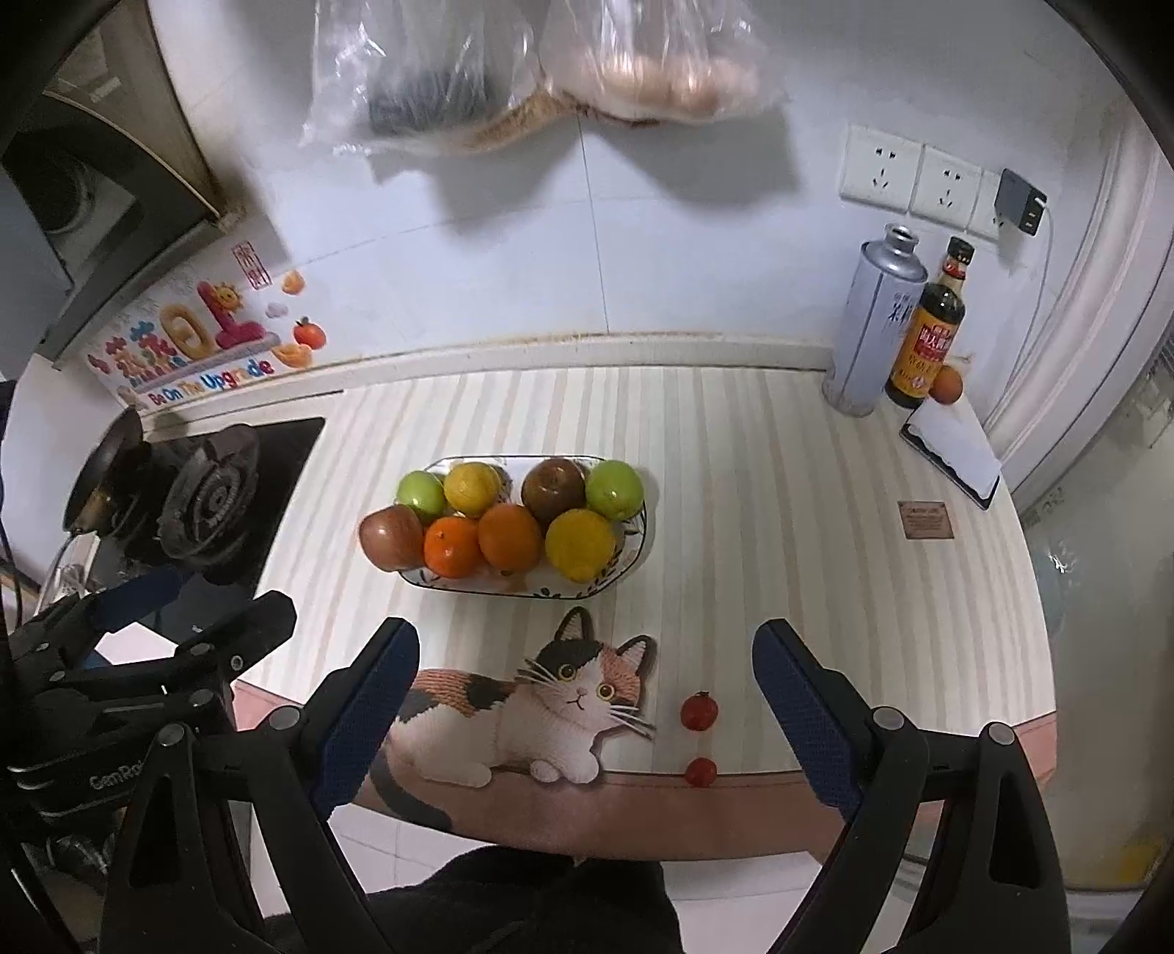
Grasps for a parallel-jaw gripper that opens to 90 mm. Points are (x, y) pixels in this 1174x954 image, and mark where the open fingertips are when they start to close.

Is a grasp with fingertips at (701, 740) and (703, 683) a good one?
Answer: Yes

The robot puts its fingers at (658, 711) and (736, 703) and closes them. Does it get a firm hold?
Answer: Yes

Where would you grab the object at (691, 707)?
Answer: [[682, 689], [715, 736]]

